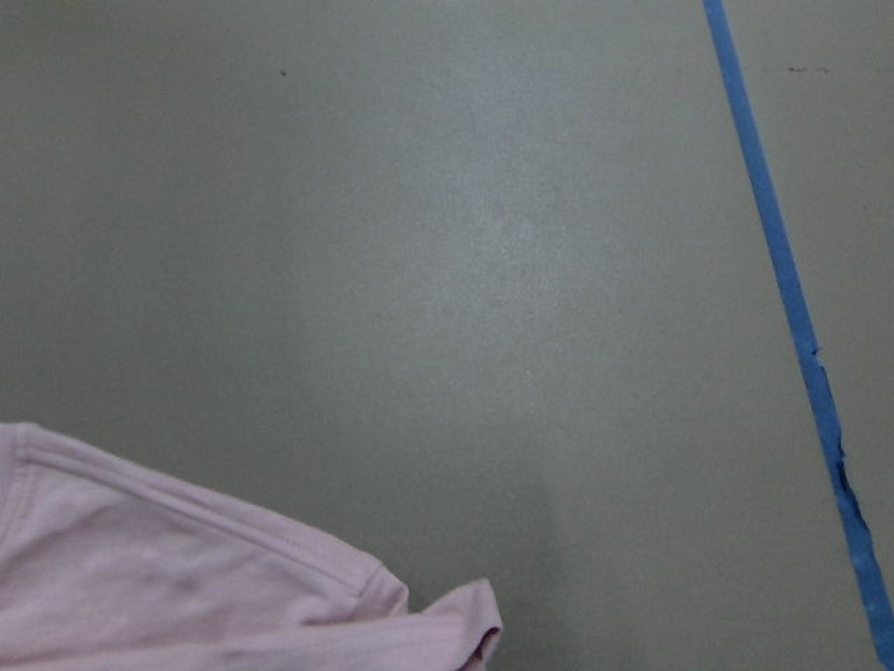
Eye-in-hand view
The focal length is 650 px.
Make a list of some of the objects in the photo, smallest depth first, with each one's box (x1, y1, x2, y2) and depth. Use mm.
pink shirt: [0, 424, 501, 671], 217 mm
blue tape strip: [704, 0, 894, 671], 288 mm

